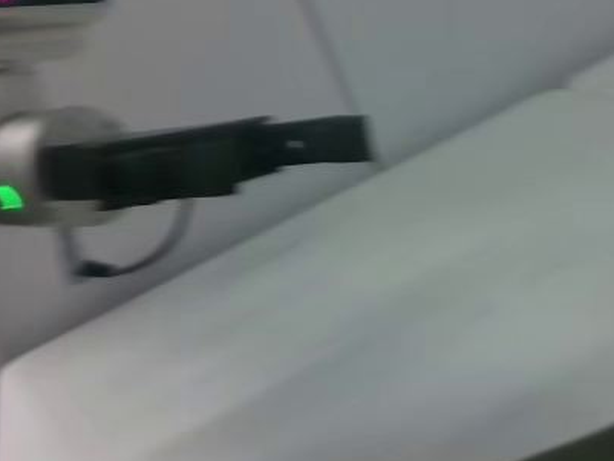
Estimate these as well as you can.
Q1. I need to know: is the point at 251,54 over 200 cm from the camera? Yes or no?
A1. no

Q2. I need to know: is the point at 2,392 over 34 cm from the camera? Yes or no?
A2. yes

Q3. I need to know: is the point at 553,412 over 19 cm from the camera? Yes or no?
A3. yes

